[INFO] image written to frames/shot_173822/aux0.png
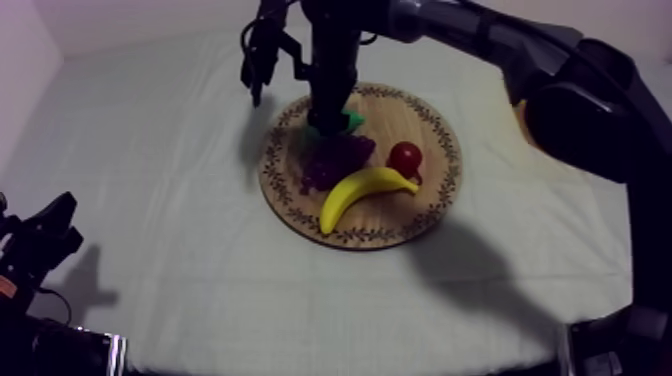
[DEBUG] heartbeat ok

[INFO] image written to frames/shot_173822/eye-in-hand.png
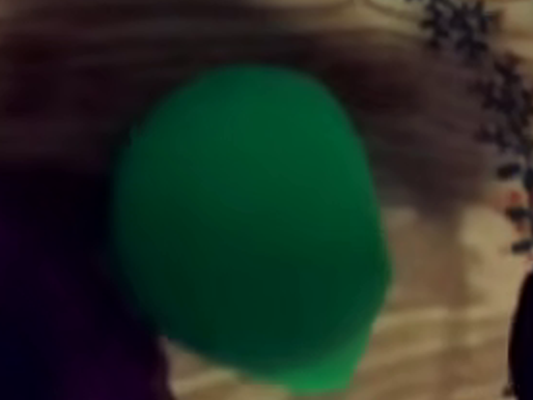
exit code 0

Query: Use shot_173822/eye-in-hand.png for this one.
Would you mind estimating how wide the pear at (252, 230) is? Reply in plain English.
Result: Best guess: 6.0 centimeters.
